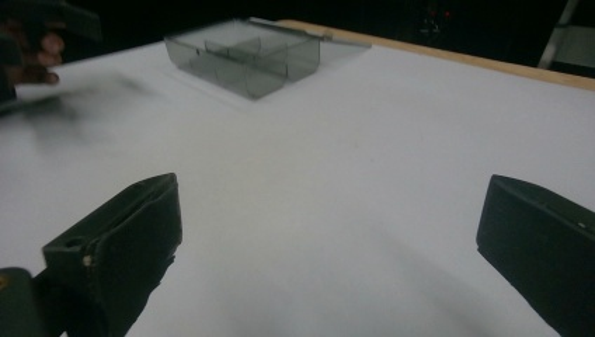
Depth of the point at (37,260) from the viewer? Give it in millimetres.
188 millimetres

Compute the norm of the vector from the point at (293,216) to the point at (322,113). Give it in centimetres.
14.7 centimetres

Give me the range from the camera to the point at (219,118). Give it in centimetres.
32.1 centimetres

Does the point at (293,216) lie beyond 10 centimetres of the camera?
yes

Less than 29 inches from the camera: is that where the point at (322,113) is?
yes

